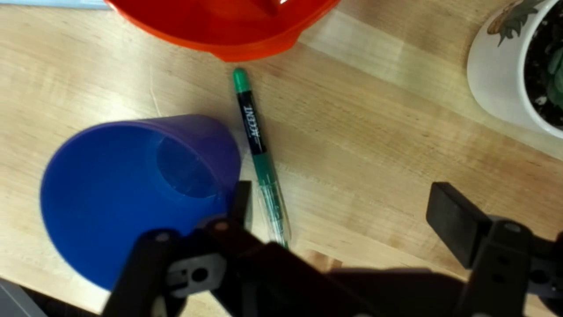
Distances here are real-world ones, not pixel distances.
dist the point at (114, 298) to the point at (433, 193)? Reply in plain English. Straight line: 0.139 metres.
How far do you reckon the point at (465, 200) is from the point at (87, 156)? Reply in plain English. Roughly 0.173 metres in a straight line.
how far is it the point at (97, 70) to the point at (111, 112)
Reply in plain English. About 0.029 metres.
